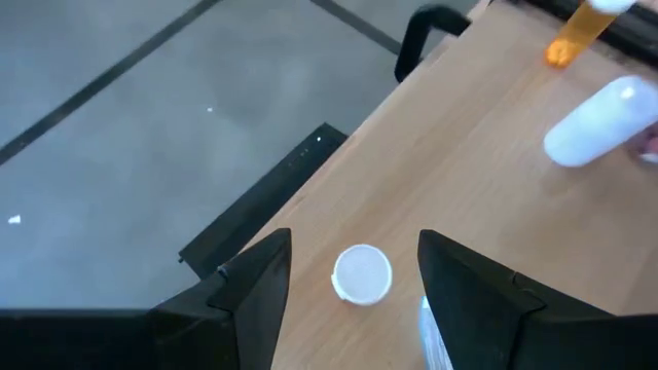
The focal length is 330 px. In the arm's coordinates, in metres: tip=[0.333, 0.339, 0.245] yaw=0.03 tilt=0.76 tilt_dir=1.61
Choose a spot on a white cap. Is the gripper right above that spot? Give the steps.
White cap: pixel (362, 278)
Going straight down, the gripper lands at: (355, 267)
Error right in the picture ~ 0.003 m
Error up in the picture ~ -0.004 m
Picture right, in the arm's axes = (cos(yaw), sin(yaw)) = (cos(0.03), sin(0.03)) = (1.000, 0.030)
Picture up, in the arm's axes = (-sin(yaw), cos(yaw)) = (-0.030, 1.000)
Move = error right * picture right + error up * picture up = 0.003 * (1.000, 0.030) + (-0.004) * (-0.030, 1.000) = (0.003, -0.004) m
New position = tip + move = (0.333, 0.339) + (0.003, -0.004) = (0.336, 0.335) m
Length of the move = sqrt(0.003**2 + (-0.004)**2) = 0.005 m
Lined up (within 0.02 m)? 0.005 < 0.02, so yes
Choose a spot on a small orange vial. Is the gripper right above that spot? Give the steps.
Small orange vial: pixel (565, 46)
Going straight down, the gripper lands at: (355, 267)
Error right in the picture ~ 0.169 m
Error up in the picture ~ 0.173 m
Picture right, in the arm's axes = (cos(yaw), sin(yaw)) = (cos(0.03), sin(0.03)) = (1.000, 0.030)
Picture up, in the arm's axes = (-sin(yaw), cos(yaw)) = (-0.030, 1.000)
Move = error right * picture right + error up * picture up = 0.169 * (1.000, 0.030) + 0.173 * (-0.030, 1.000) = (0.164, 0.178) m
New position = tip + move = (0.333, 0.339) + (0.164, 0.178) = (0.497, 0.517) m
Length of the move = sqrt(0.164**2 + 0.178**2) = 0.242 m
Lined up (within 0.02 m)? 0.242 >= 0.02, so no
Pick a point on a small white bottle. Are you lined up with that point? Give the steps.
Small white bottle: pixel (618, 112)
Going straight down, the gripper lands at: (355, 267)
Error right in the picture ~ 0.152 m
Error up in the picture ~ 0.085 m
Picture right, in the arm's axes = (cos(yaw), sin(yaw)) = (cos(0.03), sin(0.03)) = (1.000, 0.030)
Picture up, in the arm's axes = (-sin(yaw), cos(yaw)) = (-0.030, 1.000)
Move = error right * picture right + error up * picture up = 0.152 * (1.000, 0.030) + 0.085 * (-0.030, 1.000) = (0.149, 0.090) m
New position = tip + move = (0.333, 0.339) + (0.149, 0.090) = (0.482, 0.429) m
Length of the move = sqrt(0.149**2 + 0.090**2) = 0.174 m
Lined up (within 0.02 m)? 0.174 >= 0.02, so no
